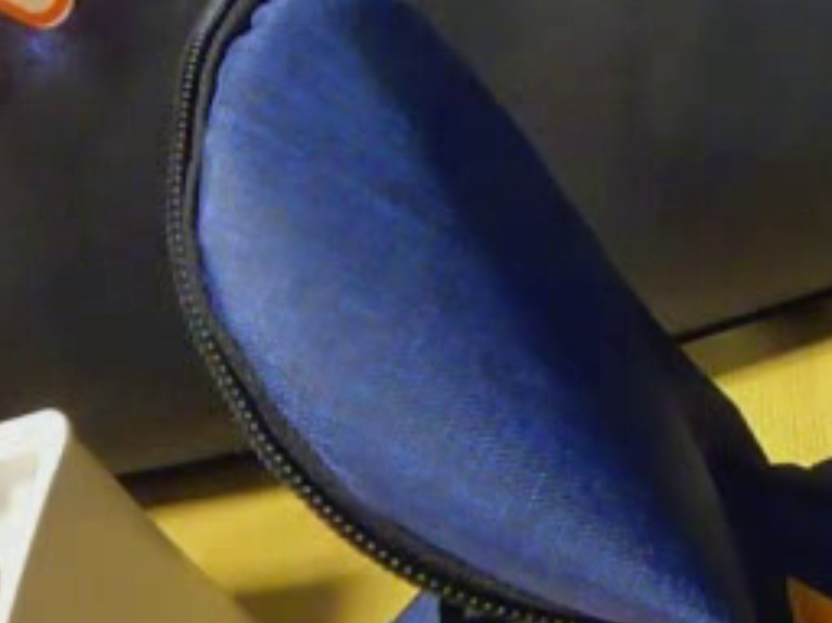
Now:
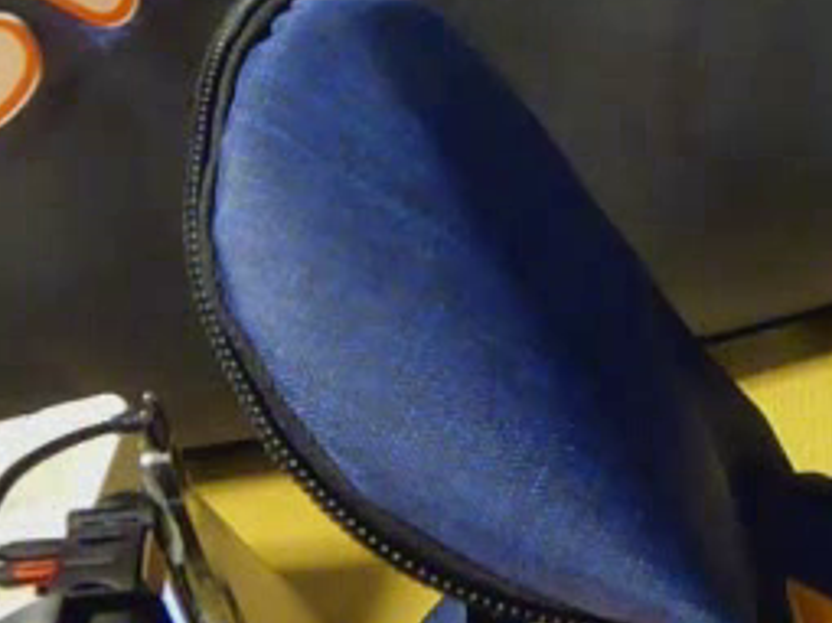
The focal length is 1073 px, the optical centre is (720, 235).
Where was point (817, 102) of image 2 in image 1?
[765, 93]
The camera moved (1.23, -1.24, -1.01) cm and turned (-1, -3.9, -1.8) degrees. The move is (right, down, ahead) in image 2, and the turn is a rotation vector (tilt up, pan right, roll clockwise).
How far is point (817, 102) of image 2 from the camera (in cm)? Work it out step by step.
In image 1: (765, 93)
Lens distortion: too large to triangulate
Depth ≈ 54.3 cm
